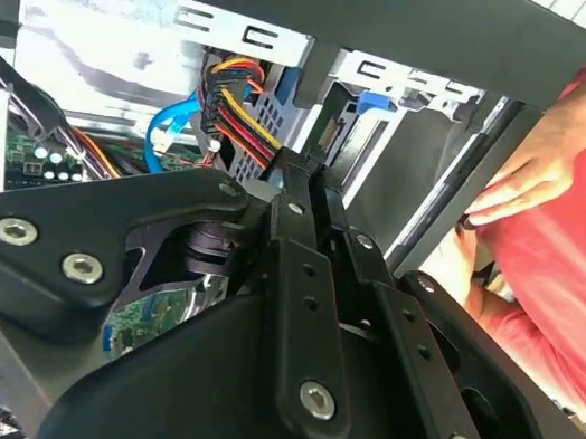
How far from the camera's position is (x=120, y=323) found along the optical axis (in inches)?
18.18

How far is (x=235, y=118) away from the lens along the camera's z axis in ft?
0.57

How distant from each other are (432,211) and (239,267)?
157 mm

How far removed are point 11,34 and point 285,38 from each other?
7.9 cm

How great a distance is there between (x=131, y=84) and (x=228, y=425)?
11.53 inches

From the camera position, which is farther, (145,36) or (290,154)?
(145,36)

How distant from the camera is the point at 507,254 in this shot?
726 millimetres

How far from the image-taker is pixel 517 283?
2.347 feet

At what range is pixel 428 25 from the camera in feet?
0.51

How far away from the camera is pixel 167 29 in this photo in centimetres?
12.6

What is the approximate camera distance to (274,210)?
12.1 centimetres

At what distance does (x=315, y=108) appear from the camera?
7.69 inches

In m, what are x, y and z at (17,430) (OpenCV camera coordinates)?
(-0.233, 0.179, 0.365)

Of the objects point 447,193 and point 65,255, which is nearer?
point 65,255

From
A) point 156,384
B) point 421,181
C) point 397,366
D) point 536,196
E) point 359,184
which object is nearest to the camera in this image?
point 156,384

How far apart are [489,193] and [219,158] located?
1.078ft

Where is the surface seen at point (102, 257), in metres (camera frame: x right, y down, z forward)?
(-0.033, 0.007, 0.076)

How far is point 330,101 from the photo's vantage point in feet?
0.65

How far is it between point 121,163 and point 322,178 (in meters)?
0.17

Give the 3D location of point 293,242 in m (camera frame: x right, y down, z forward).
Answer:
(0.000, 0.005, 0.101)

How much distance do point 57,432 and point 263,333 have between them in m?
0.04

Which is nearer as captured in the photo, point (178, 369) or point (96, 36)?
point (178, 369)

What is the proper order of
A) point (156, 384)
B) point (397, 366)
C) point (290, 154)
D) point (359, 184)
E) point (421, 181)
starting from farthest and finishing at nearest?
point (421, 181), point (359, 184), point (290, 154), point (397, 366), point (156, 384)
